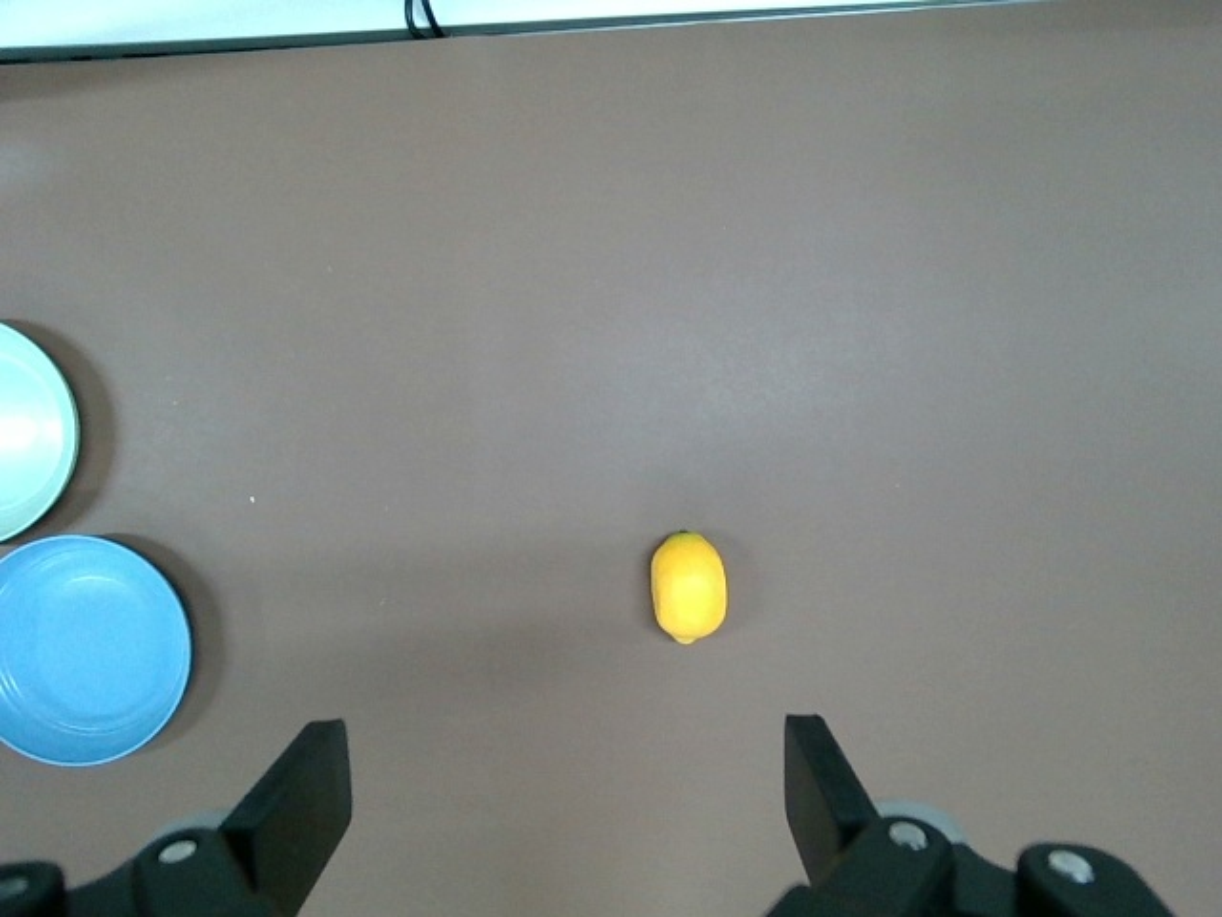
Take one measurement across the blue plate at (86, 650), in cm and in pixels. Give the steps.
Physical span ≈ 19.7 cm
Opposite edges: (96, 537), (96, 763)
Apparent span = 763 − 537 = 226 px
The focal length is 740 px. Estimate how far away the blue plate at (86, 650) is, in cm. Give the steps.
Depth = focal length × physical span / apparent span = 740 × 19.7 / 226 = 64.5 cm
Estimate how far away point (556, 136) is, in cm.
63.4
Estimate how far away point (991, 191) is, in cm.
63.0
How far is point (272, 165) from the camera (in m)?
0.639
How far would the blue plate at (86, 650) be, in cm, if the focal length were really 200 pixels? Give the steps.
Depth = focal length × physical span / apparent span = 200 × 19.7 / 226 = 17.4 cm
